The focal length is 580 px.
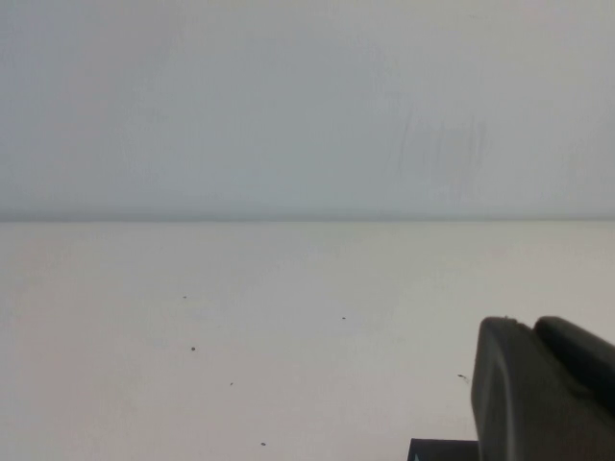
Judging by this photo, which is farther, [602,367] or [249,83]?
[249,83]

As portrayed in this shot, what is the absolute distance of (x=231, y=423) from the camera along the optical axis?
0.379 metres

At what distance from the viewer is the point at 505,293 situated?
0.562 meters

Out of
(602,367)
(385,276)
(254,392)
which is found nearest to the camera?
(602,367)

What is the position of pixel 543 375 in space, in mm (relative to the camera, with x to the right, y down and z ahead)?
(33, 19, 81)

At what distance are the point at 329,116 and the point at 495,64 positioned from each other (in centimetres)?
19.2

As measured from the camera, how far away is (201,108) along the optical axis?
649 mm

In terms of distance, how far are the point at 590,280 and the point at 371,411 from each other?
32.0 cm

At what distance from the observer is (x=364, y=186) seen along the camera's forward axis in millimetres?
707

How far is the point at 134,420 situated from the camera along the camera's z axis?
0.379m

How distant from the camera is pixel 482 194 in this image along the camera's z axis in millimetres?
724

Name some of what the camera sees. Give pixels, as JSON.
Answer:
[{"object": "case", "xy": [442, 449]}]

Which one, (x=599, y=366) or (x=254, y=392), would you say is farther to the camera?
(x=254, y=392)

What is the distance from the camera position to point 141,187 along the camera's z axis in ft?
2.264

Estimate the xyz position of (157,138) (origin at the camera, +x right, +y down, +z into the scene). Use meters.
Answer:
(-0.167, -0.114, 0.663)

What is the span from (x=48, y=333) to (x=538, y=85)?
570 mm

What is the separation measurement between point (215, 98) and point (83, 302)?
0.262 m

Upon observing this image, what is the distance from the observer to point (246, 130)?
0.664 m
